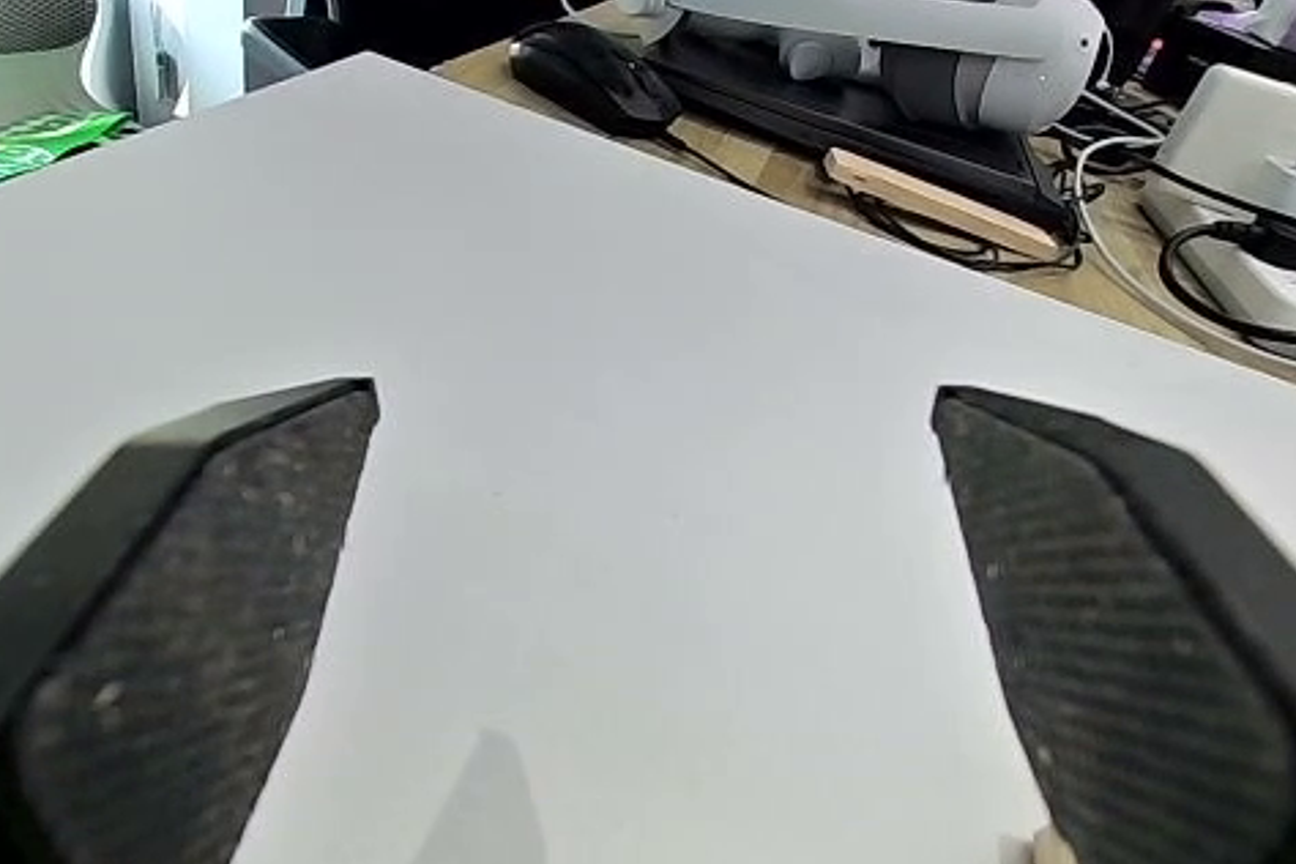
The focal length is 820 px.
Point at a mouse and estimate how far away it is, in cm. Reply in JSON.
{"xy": [567, 58], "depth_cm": 45.7}
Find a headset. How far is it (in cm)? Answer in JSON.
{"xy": [974, 45], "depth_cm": 45.6}
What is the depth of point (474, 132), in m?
0.389
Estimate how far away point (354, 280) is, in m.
0.266
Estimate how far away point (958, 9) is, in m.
0.455
